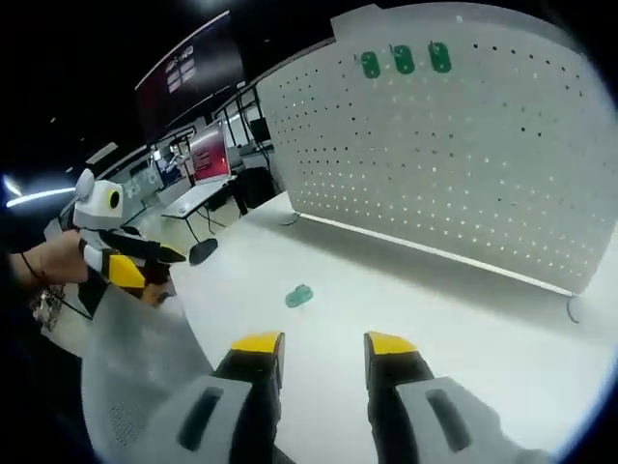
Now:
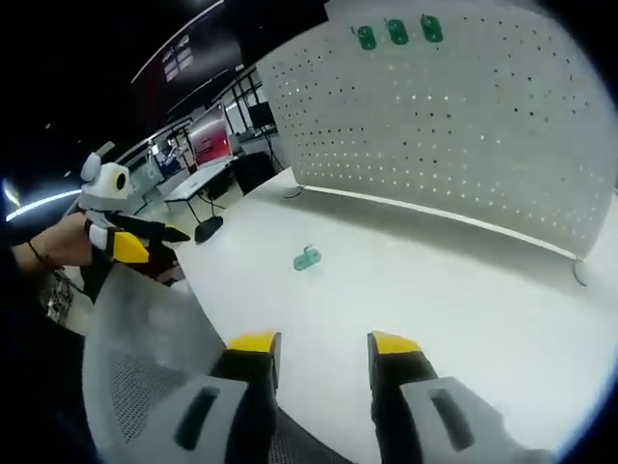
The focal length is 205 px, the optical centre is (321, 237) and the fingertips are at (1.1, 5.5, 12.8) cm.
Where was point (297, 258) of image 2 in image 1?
[290, 295]
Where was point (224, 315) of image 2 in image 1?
[215, 342]
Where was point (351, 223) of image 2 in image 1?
[344, 259]
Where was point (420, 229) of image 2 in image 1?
[414, 268]
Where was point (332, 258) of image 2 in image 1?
[325, 293]
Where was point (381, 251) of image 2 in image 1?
[374, 288]
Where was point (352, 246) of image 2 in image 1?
[345, 284]
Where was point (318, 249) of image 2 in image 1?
[310, 286]
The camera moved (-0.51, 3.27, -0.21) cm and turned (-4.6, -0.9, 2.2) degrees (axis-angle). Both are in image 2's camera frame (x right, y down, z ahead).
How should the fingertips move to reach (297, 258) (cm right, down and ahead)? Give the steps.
In image 1: (290, 295)
Lens distortion: too large to triangulate
Estimated depth ≈ 32.7 cm
Right of the camera = (x - centre x) * depth / focal length = (297 - 321) * 32.7 / 205 = -3.8 cm
Down from the camera = (y - centre y) * depth / focal length = (258 - 237) * 32.7 / 205 = 3.3 cm
Offset = (right, down, depth) - fingertips = (-3.8, 3.3, 32.7) - (1.1, 5.5, 12.8) = (-4.9, -2.2, 19.9) cm
Between the fingers? no
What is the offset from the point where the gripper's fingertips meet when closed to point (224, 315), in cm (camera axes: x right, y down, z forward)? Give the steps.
In image 1: (215, 342)
Lens distortion: too large to triangulate
Estimated depth ≈ 27.8 cm
Right of the camera ≈ -15.2 cm
Down from the camera ≈ 12.2 cm
Offset = (right, down, depth) - fingertips = (-15.2, 12.2, 27.8) - (1.1, 5.5, 12.8) = (-16.3, 6.7, 15.0) cm
Between the fingers? no
